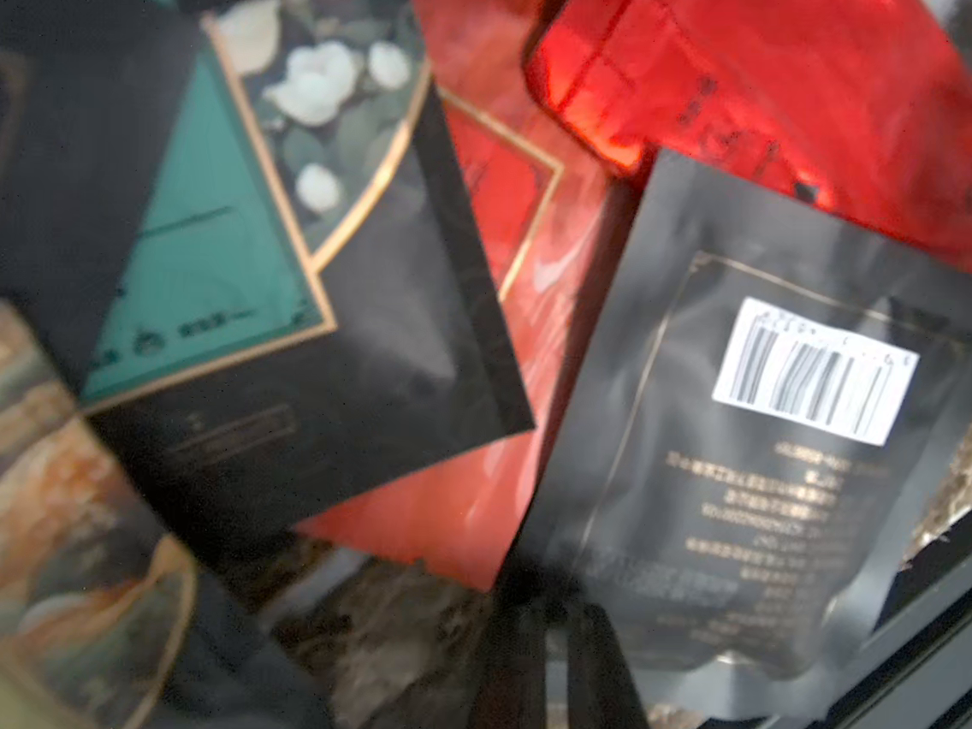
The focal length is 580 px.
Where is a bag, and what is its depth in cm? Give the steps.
Location: (792, 360)
Opposite edges: (664, 669), (847, 224)
Size in the image = √((847 − 664)² + (669 − 224)²) = 481 px
True size ≈ 7.9 cm
Depth = focal length × true size / size in the image = 580 × 7.9 / 481 = 9.5 cm
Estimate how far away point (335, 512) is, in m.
0.078
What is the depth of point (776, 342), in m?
0.091
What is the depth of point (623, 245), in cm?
8.7
